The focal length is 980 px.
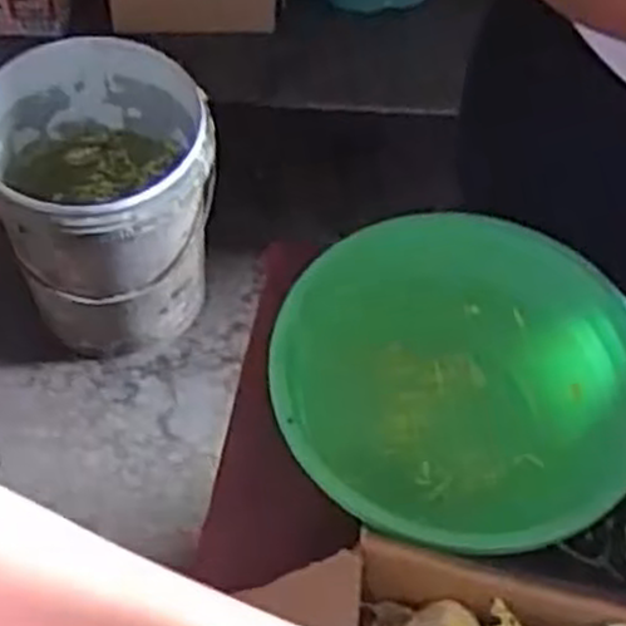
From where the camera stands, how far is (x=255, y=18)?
4.568 ft

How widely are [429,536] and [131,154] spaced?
3.251ft

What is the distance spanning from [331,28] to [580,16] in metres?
0.892

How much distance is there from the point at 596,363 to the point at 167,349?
3.031 feet

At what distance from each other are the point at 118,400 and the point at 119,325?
0.112 metres

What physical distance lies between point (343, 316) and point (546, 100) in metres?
0.836

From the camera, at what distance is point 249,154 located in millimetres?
1530

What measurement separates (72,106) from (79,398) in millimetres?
418

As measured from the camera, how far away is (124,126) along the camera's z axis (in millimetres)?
1419

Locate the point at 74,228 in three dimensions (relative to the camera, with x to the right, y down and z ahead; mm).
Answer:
(-287, -100, 1175)

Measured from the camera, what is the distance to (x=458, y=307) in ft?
2.242

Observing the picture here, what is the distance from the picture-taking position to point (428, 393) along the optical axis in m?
0.674

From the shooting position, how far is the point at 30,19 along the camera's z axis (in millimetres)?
1344

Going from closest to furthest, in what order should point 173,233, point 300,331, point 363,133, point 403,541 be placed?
point 403,541 → point 300,331 → point 173,233 → point 363,133

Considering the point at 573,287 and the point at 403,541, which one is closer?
the point at 403,541

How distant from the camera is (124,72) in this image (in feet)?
4.470

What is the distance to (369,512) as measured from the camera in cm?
55.7

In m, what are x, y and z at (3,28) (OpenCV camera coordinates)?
(-0.426, -0.389, 1.352)

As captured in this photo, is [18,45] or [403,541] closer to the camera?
[403,541]

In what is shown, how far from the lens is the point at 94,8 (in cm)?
132.5

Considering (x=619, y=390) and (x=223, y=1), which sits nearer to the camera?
(x=619, y=390)

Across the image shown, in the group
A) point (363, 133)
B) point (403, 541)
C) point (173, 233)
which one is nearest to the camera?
point (403, 541)

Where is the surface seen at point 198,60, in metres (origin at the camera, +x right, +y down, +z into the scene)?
(-0.164, -0.358, 1.421)
